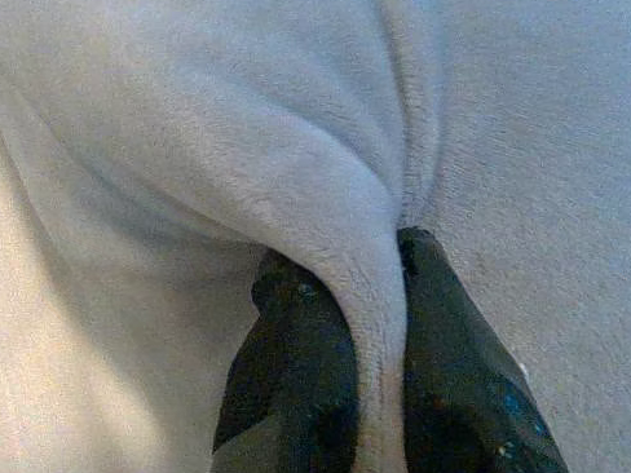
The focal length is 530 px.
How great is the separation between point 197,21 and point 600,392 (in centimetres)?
8.8

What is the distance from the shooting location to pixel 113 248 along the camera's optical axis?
0.115m

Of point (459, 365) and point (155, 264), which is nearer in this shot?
point (459, 365)

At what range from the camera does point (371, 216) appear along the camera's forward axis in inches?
2.90

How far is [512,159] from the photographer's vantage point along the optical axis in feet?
0.347

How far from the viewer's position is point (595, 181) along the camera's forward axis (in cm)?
10.8

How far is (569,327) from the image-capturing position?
0.095 meters

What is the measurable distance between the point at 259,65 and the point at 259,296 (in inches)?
1.35

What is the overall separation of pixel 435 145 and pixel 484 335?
0.043m

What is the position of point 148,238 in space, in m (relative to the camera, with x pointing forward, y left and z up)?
(0.105, 0.033, -0.001)

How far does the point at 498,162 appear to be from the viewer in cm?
10.5

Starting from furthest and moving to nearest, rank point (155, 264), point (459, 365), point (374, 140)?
point (155, 264), point (374, 140), point (459, 365)

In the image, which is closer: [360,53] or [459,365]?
[459,365]

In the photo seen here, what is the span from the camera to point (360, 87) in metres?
0.089

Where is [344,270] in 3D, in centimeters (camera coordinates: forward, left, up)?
(6.8, -0.4, -0.4)

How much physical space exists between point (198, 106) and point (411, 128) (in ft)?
0.131

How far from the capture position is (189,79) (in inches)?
2.92

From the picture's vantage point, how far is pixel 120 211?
0.339ft

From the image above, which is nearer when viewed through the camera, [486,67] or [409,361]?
[409,361]

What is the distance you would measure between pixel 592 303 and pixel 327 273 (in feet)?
0.186

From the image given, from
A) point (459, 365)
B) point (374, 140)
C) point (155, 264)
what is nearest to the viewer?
point (459, 365)

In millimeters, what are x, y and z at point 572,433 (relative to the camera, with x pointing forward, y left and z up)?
(86, -41, -32)

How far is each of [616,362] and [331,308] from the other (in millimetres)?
56
